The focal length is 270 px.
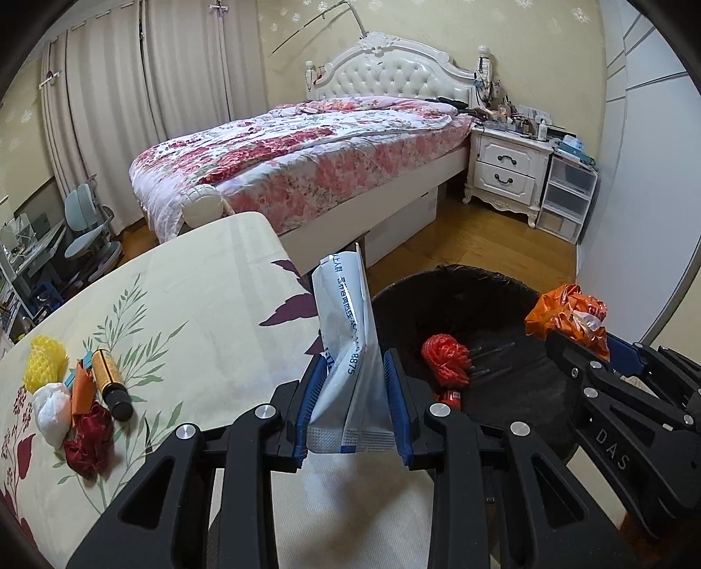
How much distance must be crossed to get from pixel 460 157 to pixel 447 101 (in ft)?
1.534

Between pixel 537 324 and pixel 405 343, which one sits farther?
pixel 405 343

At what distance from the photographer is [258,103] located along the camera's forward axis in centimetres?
243.0

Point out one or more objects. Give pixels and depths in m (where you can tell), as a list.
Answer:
- brown bottle [109,383]
- orange scrap [81,391]
- yellow foam net [44,363]
- table [197,306]: 0.212 m
- white wad [52,414]
- dark red wad [89,444]

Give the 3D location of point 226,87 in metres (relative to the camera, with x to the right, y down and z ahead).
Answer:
(-1.362, -2.245, 2.027)

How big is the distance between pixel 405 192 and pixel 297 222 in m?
0.597

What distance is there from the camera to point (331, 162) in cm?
72.2

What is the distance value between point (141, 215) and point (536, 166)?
3330mm

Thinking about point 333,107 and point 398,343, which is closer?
point 398,343

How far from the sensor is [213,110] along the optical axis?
6.828 ft

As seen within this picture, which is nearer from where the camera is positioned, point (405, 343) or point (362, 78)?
point (405, 343)

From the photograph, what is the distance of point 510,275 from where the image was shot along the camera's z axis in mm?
1143

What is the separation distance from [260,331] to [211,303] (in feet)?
0.214

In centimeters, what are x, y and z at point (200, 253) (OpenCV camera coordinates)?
(-17.8, -4.8, 27.8)

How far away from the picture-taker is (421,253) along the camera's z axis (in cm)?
130.7

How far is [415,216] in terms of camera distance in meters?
1.345

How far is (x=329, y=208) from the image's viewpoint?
2.662 feet

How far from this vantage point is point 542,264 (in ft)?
3.898
